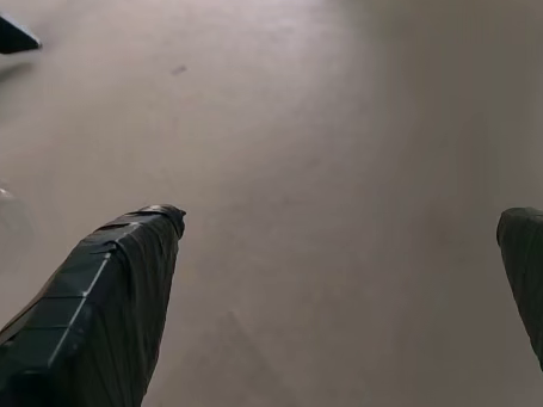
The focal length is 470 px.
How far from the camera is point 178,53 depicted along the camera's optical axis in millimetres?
270

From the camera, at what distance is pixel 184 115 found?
23.3 cm

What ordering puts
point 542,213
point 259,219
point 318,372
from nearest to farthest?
point 542,213 < point 318,372 < point 259,219

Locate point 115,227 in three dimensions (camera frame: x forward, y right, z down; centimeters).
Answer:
(8.5, -2.7, 0.4)

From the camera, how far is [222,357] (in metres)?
0.146

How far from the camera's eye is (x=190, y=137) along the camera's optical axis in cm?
22.1

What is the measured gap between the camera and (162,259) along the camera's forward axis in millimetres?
93

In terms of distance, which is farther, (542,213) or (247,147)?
(247,147)

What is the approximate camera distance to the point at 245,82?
23.4cm

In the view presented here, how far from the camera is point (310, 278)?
0.154 meters

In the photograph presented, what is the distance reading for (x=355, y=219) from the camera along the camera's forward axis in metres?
0.163

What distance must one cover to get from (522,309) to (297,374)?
0.064 m

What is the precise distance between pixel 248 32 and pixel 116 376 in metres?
0.227

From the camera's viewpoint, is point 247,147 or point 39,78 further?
point 39,78

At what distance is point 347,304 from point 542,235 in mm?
67

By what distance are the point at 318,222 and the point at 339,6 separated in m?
0.143

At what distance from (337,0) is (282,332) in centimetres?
19.1

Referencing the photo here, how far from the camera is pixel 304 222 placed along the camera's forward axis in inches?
6.72

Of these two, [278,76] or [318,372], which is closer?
[318,372]

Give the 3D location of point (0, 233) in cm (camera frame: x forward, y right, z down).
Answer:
(21.9, -12.2, 1.3)

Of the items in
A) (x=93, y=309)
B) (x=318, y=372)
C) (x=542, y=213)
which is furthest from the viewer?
(x=318, y=372)

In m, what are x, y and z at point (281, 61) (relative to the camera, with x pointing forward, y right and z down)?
(0.237, 0.005, -0.072)

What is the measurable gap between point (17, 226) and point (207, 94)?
0.349ft
